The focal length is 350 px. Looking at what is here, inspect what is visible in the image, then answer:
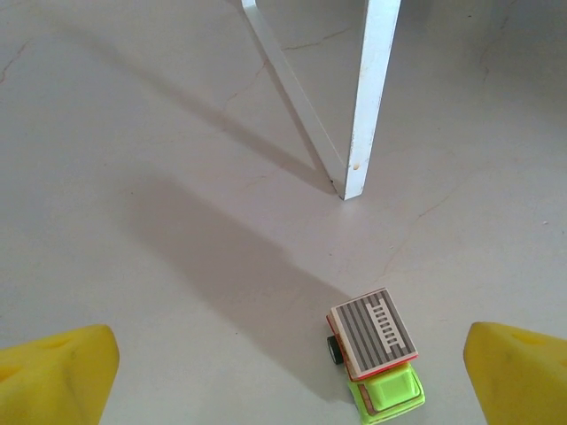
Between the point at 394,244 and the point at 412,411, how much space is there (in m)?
0.081

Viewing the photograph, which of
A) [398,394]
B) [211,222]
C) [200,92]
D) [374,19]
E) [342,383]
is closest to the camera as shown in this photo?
[374,19]

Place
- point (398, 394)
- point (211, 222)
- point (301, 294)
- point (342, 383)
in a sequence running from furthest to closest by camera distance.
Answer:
point (211, 222)
point (301, 294)
point (342, 383)
point (398, 394)

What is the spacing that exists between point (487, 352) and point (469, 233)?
12.6 centimetres

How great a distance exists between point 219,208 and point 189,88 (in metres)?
0.107

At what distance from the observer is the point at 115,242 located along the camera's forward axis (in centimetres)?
20.4

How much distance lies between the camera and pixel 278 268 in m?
0.191

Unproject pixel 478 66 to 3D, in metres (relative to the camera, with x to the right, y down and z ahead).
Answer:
(0.143, -0.106, 0.253)

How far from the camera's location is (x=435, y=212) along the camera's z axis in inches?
7.93

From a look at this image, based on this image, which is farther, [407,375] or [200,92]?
[200,92]

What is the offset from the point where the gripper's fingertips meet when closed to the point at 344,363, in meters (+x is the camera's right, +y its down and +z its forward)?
(0.027, 0.036, 0.068)

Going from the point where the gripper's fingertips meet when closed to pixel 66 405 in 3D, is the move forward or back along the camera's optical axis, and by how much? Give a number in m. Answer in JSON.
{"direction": "back", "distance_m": 0.018}

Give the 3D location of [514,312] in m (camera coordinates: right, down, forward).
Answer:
(0.116, 0.051, 0.174)

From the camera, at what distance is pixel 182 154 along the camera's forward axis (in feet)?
0.755

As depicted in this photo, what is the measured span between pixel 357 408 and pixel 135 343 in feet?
0.369

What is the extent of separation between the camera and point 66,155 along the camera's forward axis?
0.235 metres

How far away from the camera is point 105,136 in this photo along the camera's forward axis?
24.1 centimetres

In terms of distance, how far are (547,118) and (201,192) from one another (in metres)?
0.231

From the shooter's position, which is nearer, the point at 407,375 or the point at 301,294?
the point at 407,375

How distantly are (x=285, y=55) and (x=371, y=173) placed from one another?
4.84 inches

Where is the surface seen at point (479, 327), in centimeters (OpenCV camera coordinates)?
(5.0, 2.9, 8.7)

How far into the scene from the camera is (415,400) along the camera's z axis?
144mm

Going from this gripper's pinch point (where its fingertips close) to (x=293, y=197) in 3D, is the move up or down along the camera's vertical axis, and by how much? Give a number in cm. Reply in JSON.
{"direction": "up", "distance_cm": 4.4}

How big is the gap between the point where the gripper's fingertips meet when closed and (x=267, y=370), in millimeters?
86

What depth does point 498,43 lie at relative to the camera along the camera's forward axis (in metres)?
0.263

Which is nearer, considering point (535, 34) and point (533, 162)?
point (533, 162)

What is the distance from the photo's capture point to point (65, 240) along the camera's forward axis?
0.206m
